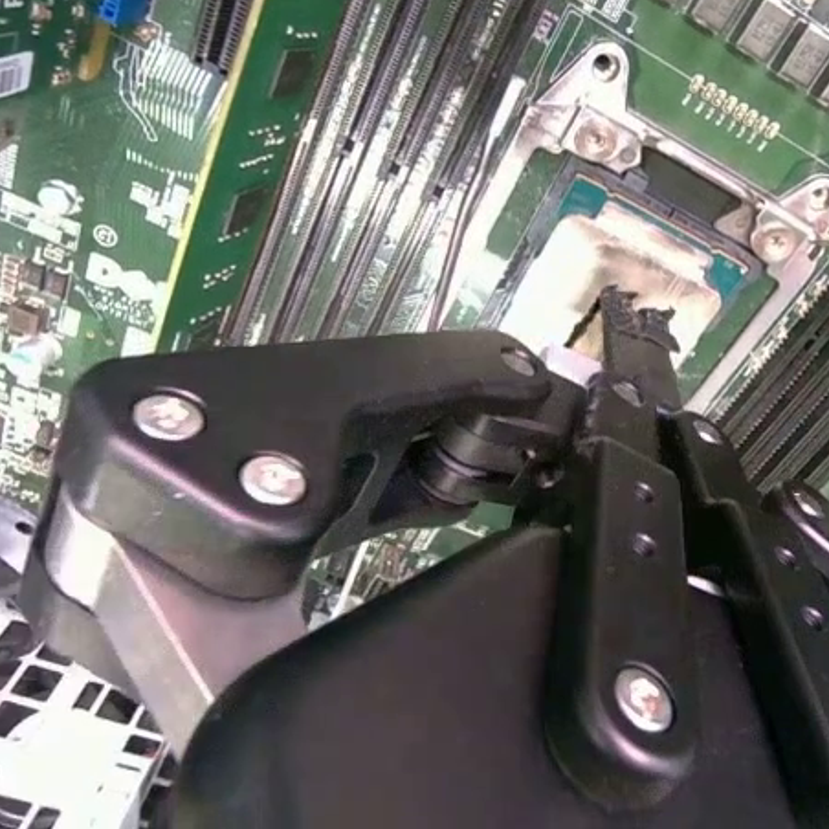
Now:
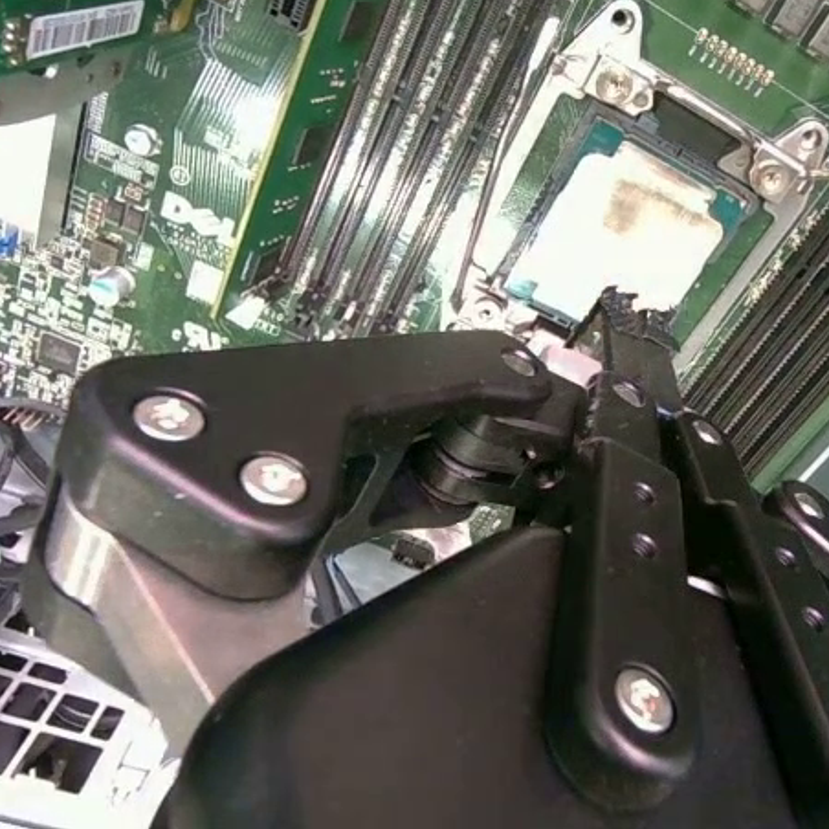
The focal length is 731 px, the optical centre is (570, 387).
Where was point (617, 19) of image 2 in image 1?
[599, 64]
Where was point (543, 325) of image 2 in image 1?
hidden
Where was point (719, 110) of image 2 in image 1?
[717, 166]
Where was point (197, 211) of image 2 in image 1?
[127, 274]
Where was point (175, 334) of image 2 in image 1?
hidden
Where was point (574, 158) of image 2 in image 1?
[552, 219]
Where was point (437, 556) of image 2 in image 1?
hidden
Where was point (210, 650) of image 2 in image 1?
on the gripper
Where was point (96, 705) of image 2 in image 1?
[26, 806]
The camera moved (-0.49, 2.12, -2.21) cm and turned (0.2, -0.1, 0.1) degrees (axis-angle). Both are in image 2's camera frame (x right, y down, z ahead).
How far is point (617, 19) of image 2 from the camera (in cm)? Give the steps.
Match in image 1: (599, 64)
Lens distortion: small
Corrected for the turn = (599, 64) rotated by (-0.2, 0.1, -0.1) degrees = (600, 67)
Parallax in y = 67 - 19 = 48 px
Pixels from centre = 67 - 387 = -320 px
Depth = (focal length * move down - pixels from centre * move ahead) / parallax = (731 * 2.12 - (-320) * (-2.21)) / 48 = (1549.72 - 707.2) / 48 = 842.52 / 48 = 17.6 cm
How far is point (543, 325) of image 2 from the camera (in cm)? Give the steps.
Match in image 1: hidden, so can't triangulate
Estimated depth ~ 20.8 cm
